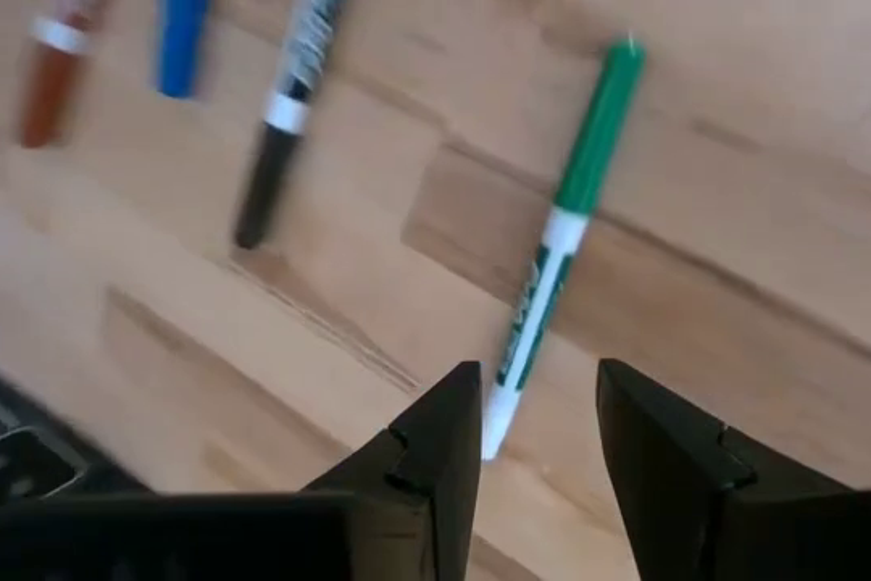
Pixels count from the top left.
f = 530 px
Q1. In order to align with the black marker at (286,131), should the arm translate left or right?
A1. Left.

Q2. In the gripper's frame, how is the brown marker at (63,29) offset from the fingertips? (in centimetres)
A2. 17.0 centimetres left, 7.9 centimetres up, 11.7 centimetres forward.

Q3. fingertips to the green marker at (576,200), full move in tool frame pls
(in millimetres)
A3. 12 millimetres right, 27 millimetres up, 52 millimetres forward.

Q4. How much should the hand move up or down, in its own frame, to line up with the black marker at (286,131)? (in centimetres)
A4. 4.5 centimetres up.

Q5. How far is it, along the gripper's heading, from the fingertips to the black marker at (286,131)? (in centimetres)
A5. 8.4 centimetres.

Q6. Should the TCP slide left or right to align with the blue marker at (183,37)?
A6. Left.

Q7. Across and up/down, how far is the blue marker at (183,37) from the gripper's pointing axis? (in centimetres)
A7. 11.7 centimetres left, 7.4 centimetres up.

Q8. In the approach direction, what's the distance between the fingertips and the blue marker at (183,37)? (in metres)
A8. 0.100 metres.

